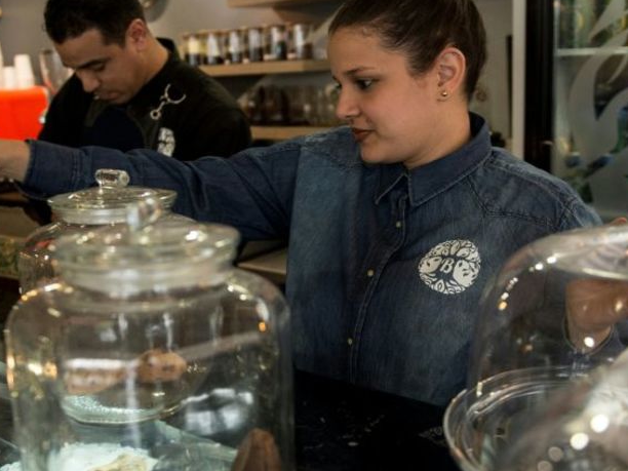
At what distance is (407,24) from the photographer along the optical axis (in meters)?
1.45

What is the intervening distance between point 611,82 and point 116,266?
9.00 feet

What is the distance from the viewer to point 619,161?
3.00m

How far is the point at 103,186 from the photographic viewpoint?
1.05m

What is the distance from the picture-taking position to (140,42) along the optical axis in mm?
2509

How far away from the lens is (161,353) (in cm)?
66

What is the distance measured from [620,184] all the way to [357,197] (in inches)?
68.5

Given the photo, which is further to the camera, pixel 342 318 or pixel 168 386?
pixel 342 318

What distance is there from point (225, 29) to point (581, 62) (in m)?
2.17

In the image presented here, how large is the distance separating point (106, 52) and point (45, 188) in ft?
3.22

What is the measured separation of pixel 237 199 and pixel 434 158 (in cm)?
49

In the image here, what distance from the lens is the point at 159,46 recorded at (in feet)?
8.64

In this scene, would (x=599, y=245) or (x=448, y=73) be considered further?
(x=448, y=73)

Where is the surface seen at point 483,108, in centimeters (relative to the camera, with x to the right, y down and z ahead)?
(77, -58, 363)

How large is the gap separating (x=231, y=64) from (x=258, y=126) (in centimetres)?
37

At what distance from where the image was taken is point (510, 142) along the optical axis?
3.36 m

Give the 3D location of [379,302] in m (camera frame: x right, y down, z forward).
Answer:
(0.12, 0.13, 1.52)

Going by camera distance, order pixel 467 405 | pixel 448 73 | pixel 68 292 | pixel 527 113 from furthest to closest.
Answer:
pixel 527 113
pixel 448 73
pixel 467 405
pixel 68 292

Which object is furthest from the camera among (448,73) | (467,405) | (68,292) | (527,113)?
(527,113)

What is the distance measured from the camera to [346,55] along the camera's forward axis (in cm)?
148

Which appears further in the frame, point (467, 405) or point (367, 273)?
point (367, 273)

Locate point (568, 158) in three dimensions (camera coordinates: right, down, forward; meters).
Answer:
(0.97, -0.29, 3.07)

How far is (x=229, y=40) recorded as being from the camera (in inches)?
163
